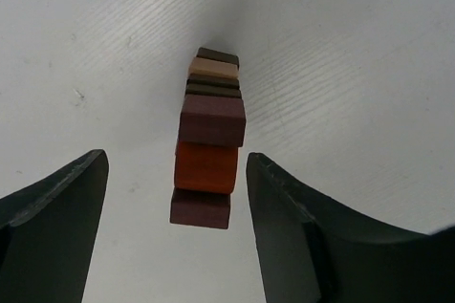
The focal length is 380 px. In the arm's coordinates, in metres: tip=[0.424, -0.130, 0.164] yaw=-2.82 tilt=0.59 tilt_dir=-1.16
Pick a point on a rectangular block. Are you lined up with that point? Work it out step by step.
Rectangular block: at (209, 119)
Where the gripper would land: (181, 137)
Gap right in the picture ≈ 0.013 m
Gap up in the picture ≈ 0.009 m
Picture right, in the arm's axes = (cos(yaw), sin(yaw)) = (cos(-2.82), sin(-2.82)) = (-0.949, -0.316)
Picture up, in the arm's axes = (-sin(yaw), cos(yaw)) = (0.316, -0.949)
Move = gap right × picture right + gap up × picture up = 0.013 × (-0.949, -0.316) + 0.009 × (0.316, -0.949) = (-0.009, -0.013) m
Goal = tip + move = (0.424, -0.130) + (-0.009, -0.013) = (0.415, -0.143) m
Length of the move = √((-0.009)² + (-0.013)²) = 0.016 m
Lined up (within 0.02 m)? 0.016 < 0.02, so yes
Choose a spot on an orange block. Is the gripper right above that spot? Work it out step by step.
Orange block: at (205, 167)
Where the gripper would land: (181, 137)
Gap right in the picture ≈ 0.011 m
Gap up in the picture ≈ -0.015 m
Picture right, in the arm's axes = (cos(yaw), sin(yaw)) = (cos(-2.82), sin(-2.82)) = (-0.949, -0.316)
Picture up, in the arm's axes = (-sin(yaw), cos(yaw)) = (0.316, -0.949)
Move = gap right × picture right + gap up × picture up = 0.011 × (-0.949, -0.316) + (-0.015) × (0.316, -0.949) = (-0.015, 0.011) m
Goal = tip + move = (0.424, -0.130) + (-0.015, 0.011) = (0.409, -0.119) m
Length of the move = √((-0.015)² + 0.011²) = 0.019 m
Lined up (within 0.02 m)? 0.019 < 0.02, so yes
